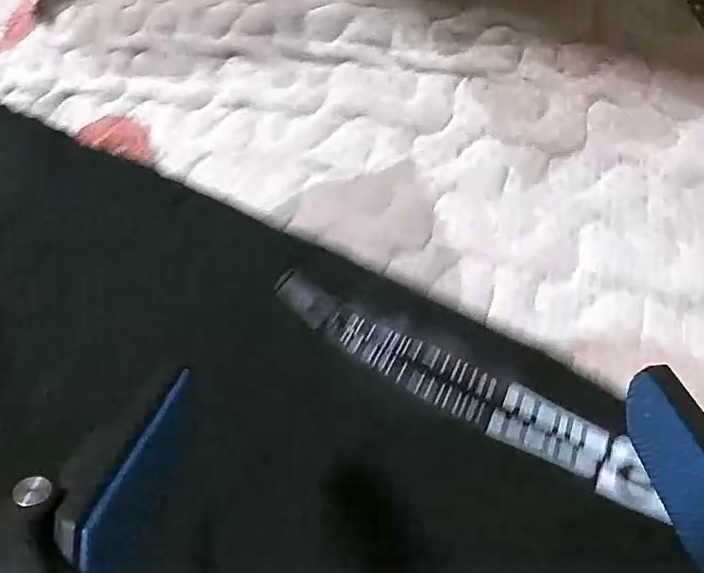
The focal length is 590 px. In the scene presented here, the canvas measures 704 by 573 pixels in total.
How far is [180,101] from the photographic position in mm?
224

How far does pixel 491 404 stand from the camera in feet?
0.490

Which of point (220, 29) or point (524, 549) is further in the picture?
point (220, 29)

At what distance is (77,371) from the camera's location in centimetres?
19.5

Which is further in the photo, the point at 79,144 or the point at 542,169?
the point at 79,144

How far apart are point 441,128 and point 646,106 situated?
74 millimetres

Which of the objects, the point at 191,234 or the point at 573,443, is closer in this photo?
the point at 573,443

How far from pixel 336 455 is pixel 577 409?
6.7 cm

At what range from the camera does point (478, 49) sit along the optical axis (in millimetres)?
195

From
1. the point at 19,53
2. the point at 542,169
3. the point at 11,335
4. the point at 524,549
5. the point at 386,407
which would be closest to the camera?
the point at 524,549

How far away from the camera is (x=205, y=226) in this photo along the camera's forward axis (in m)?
0.199

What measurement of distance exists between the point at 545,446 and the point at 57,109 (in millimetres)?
245

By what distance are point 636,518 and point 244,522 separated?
0.109m

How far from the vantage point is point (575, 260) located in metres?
0.174

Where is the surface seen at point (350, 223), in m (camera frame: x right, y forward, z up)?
(-0.001, 0.195, 0.021)

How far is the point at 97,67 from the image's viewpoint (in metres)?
0.238

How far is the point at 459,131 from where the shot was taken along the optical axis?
194mm

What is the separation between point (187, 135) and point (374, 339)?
11.6 cm

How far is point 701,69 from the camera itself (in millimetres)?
172

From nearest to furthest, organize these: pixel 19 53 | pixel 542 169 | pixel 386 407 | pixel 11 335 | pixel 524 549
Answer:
pixel 524 549 < pixel 386 407 < pixel 542 169 < pixel 11 335 < pixel 19 53

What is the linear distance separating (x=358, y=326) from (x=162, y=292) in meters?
0.072

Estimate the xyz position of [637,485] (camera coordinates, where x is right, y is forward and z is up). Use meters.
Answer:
(0.073, 0.135, -0.055)

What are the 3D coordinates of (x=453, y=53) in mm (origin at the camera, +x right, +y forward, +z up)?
(36, 197, 84)
